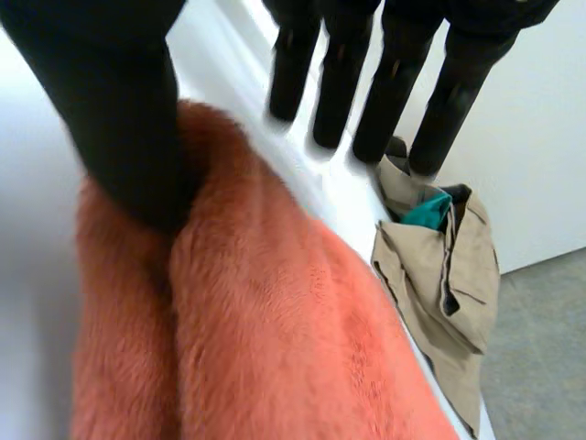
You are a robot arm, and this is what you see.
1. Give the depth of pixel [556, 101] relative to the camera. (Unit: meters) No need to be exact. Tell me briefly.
Maybe 0.59 metres.
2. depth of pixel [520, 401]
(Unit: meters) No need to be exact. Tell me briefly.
Around 0.63 metres.
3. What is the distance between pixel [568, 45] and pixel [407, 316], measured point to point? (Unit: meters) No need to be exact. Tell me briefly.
Somewhere around 0.50 metres.
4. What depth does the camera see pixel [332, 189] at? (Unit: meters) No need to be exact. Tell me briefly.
Roughly 0.40 metres.
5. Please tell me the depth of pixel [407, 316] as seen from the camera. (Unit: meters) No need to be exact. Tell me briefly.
Depth: 0.42 metres.
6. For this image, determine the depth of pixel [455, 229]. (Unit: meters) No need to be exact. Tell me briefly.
0.48 metres or so.
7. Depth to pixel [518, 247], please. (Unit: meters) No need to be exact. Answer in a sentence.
It's roughly 0.76 metres from the lens.
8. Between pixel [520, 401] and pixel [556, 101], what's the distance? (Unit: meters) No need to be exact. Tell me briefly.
0.52 metres
